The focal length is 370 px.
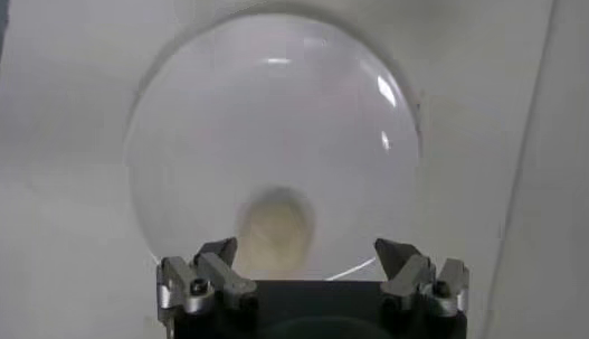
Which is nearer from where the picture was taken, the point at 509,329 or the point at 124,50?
the point at 124,50

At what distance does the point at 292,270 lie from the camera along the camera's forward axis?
41.7cm

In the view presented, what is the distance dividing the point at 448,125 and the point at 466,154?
0.044m

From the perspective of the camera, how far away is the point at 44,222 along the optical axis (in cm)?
37.7

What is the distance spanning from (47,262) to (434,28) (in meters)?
0.503

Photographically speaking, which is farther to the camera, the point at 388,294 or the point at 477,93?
the point at 477,93

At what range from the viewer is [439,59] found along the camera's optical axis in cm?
43.4

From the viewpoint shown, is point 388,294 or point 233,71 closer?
point 388,294

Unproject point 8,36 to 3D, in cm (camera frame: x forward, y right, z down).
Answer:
(35.4, -28.5, -13.2)

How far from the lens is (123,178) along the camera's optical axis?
1.246 ft

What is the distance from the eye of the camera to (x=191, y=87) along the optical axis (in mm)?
379

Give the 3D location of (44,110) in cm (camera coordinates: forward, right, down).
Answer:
(36.6, -25.6, -6.0)

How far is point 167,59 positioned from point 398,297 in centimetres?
33.6

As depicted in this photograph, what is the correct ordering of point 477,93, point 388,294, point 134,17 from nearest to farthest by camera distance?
point 388,294 < point 134,17 < point 477,93

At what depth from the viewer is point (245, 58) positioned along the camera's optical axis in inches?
15.27

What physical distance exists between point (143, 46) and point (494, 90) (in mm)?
413

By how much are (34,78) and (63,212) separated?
0.455ft

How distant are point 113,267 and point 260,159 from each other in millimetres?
198

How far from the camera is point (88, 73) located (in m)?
0.370

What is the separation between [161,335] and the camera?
1.345 ft

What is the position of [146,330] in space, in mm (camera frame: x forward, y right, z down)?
(407, -164, 178)

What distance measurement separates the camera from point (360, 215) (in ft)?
1.432

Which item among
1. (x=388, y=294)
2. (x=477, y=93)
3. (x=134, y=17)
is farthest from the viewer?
(x=477, y=93)
